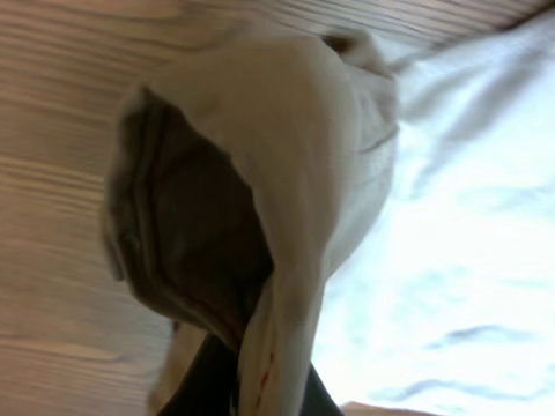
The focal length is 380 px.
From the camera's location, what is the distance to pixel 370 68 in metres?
0.242

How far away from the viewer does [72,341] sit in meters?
0.318

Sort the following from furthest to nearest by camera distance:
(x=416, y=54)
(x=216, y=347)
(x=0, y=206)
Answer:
(x=0, y=206), (x=416, y=54), (x=216, y=347)

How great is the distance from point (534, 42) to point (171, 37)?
0.739ft

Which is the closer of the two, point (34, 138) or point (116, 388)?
point (34, 138)

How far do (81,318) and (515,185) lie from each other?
35.4 centimetres

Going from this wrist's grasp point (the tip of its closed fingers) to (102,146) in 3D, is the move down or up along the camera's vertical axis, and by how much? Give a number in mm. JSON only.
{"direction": "up", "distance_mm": 78}

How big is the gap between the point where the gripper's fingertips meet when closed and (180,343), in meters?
0.250

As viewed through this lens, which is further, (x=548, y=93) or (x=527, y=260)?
(x=527, y=260)

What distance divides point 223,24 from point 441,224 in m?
0.206

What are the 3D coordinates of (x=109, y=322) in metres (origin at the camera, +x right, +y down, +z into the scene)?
(-0.144, 0.098, 0.311)

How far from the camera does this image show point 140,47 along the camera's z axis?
0.769ft

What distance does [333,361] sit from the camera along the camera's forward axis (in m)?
0.330

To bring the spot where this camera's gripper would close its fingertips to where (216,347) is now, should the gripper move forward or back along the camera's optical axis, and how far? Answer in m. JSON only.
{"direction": "back", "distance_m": 0.018}

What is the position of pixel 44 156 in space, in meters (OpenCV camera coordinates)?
(-0.167, -0.037, 0.258)

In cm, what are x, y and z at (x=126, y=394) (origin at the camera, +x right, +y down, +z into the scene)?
(-14.1, 17.5, 34.0)

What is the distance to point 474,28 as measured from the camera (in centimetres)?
23.6

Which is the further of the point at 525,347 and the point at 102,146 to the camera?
the point at 525,347

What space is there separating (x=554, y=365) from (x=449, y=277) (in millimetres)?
136

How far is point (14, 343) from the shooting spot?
31.8 centimetres

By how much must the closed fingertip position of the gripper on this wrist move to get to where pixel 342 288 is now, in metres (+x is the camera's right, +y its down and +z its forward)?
(0.059, 0.030, 0.209)

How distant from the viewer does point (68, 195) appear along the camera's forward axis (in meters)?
0.269

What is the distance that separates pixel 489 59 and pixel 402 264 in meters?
0.151

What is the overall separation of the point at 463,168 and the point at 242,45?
6.77 inches

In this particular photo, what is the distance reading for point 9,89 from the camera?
9.50 inches

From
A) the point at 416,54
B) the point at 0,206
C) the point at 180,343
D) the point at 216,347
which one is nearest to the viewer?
the point at 216,347

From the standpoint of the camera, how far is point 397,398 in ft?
1.133
